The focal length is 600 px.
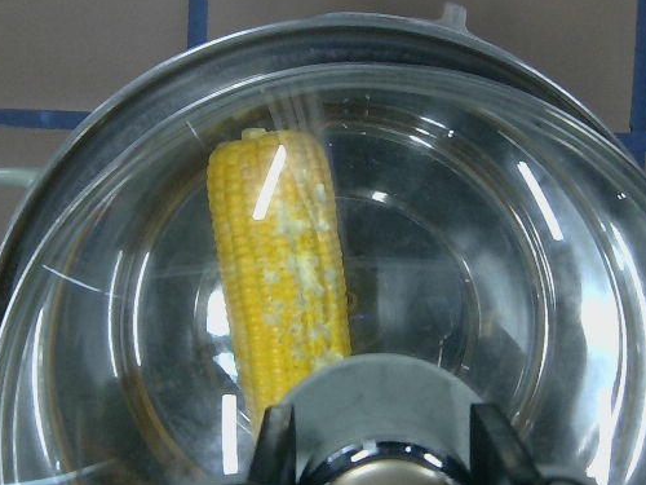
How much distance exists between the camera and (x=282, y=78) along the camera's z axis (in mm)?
191

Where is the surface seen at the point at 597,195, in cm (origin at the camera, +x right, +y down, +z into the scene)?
(9.7, -1.6, 21.0)

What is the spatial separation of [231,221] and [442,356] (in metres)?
0.116

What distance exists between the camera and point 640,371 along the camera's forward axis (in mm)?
220

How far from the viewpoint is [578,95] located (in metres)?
0.319

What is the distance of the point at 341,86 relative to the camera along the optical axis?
199 mm

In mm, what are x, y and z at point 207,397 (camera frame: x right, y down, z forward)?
(-52, 70, 276)

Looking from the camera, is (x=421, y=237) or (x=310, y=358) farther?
(x=421, y=237)

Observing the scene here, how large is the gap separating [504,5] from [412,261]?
6.01 inches

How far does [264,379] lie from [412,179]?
0.111 meters

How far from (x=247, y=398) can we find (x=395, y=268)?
0.085 m

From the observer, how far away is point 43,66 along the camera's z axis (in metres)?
0.317

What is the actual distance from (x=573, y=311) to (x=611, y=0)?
183 millimetres

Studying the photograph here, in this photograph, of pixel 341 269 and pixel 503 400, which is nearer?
pixel 341 269

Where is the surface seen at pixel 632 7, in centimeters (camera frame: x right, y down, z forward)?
(16.6, -12.7, 31.5)

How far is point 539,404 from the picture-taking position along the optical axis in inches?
9.98

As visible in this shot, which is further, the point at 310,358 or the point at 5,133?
the point at 5,133

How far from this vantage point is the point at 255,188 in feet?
0.754

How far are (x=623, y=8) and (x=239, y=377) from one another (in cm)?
27.4

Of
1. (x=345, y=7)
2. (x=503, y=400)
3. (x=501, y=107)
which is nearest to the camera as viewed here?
(x=501, y=107)

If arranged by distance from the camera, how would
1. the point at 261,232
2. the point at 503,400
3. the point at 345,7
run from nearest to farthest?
the point at 261,232, the point at 503,400, the point at 345,7

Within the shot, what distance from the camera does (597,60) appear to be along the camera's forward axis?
1.041ft

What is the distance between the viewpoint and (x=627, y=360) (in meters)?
0.224
